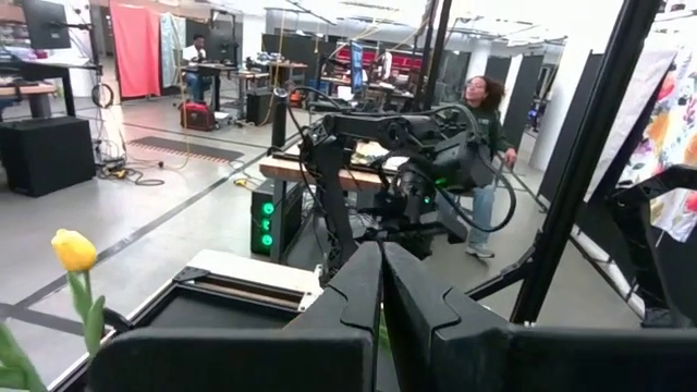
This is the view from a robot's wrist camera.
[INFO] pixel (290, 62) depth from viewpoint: 510 cm
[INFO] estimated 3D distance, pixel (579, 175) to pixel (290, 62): 510 cm
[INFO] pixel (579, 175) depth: 56 cm
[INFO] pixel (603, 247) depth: 277 cm
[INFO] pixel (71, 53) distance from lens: 349 cm
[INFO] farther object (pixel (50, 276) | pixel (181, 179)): Pixel (181, 179)
